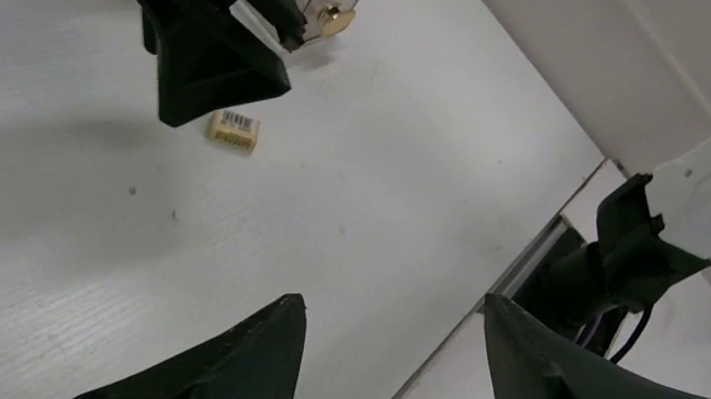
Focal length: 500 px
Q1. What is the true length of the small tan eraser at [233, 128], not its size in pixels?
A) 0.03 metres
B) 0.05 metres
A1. A)

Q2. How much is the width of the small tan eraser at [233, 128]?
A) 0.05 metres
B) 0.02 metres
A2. B)

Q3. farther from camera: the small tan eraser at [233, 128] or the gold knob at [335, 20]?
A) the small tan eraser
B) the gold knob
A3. B)

